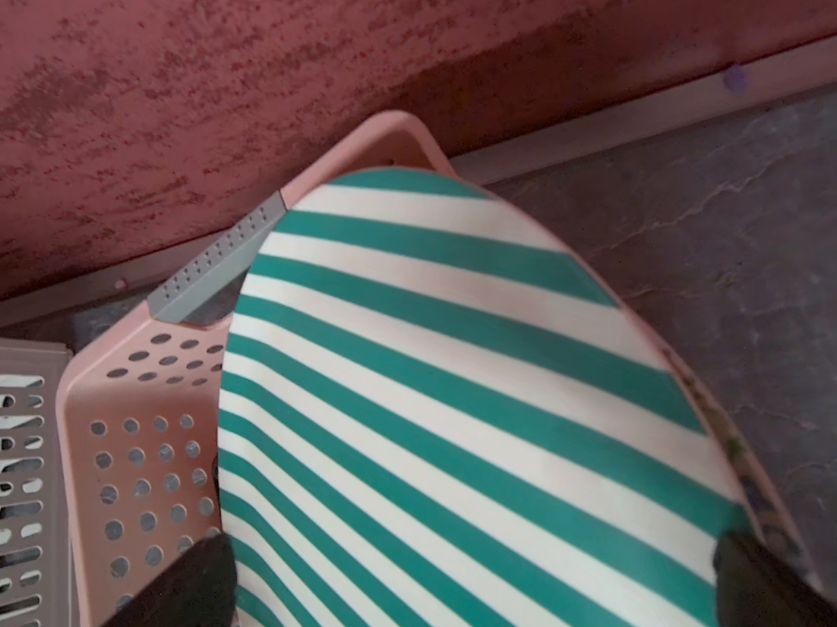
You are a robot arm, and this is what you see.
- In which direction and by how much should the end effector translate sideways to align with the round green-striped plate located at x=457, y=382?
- 3 mm to the left
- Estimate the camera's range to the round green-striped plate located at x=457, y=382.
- approx. 149 mm
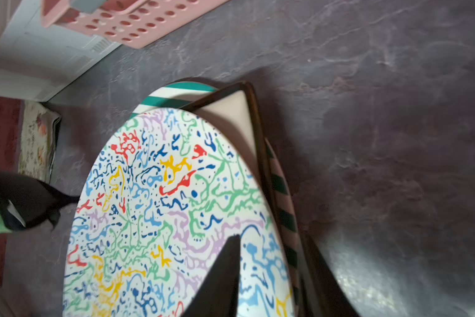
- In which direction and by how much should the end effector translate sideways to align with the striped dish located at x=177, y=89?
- 88 mm to the left
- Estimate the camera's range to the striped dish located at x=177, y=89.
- approx. 203 mm
